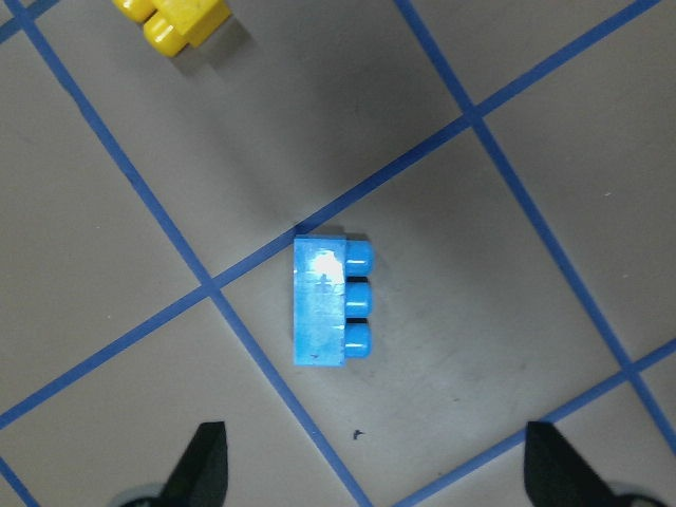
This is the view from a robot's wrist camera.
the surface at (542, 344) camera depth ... 0.387 m
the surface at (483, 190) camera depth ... 0.371 m
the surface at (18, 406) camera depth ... 0.397 m
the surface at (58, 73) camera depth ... 0.361 m
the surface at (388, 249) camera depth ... 0.378 m
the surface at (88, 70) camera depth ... 0.361 m
